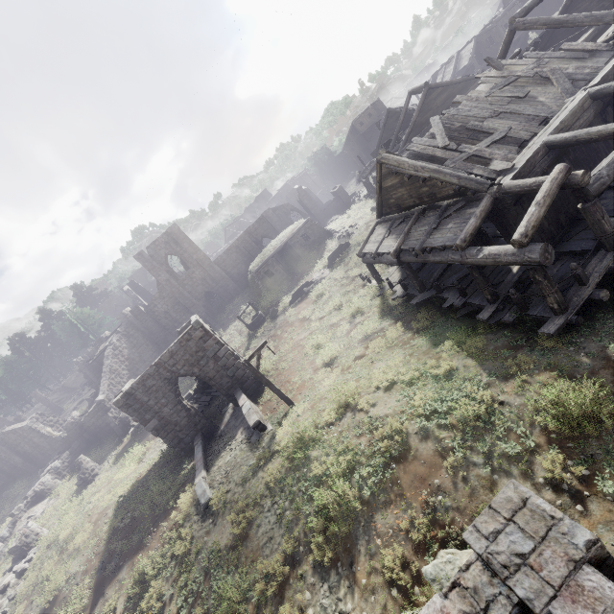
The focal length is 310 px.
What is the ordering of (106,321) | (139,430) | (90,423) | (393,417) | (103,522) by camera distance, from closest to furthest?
(393,417), (103,522), (139,430), (90,423), (106,321)

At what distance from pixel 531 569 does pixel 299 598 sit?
20.0ft

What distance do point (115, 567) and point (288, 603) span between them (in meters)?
9.52

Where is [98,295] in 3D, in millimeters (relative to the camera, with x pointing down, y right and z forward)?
(-3015, -52463, 77188)

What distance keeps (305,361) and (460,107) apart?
14.6 metres

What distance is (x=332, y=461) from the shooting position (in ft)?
32.1

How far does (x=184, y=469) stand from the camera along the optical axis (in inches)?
617

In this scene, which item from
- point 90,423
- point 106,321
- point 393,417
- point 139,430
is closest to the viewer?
point 393,417

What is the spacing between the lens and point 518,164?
420 inches

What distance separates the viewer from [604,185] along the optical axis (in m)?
8.51

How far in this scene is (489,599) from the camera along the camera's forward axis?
14.2 feet

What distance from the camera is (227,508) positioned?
1129 cm

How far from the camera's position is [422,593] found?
654 cm

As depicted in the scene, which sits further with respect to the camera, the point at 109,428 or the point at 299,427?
the point at 109,428

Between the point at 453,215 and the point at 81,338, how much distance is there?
156ft

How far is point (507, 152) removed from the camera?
11398 mm

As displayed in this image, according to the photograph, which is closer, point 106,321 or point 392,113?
point 392,113

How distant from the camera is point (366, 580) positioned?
24.0 ft

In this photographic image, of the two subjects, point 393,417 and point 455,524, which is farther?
point 393,417

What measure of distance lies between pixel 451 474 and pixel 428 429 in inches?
56.4

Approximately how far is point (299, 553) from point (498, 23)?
50.7 m

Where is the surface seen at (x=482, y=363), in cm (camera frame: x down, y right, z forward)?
(177, 552, 967)

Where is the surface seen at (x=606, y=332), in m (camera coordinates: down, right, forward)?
(0.67, 7.92, 8.11)
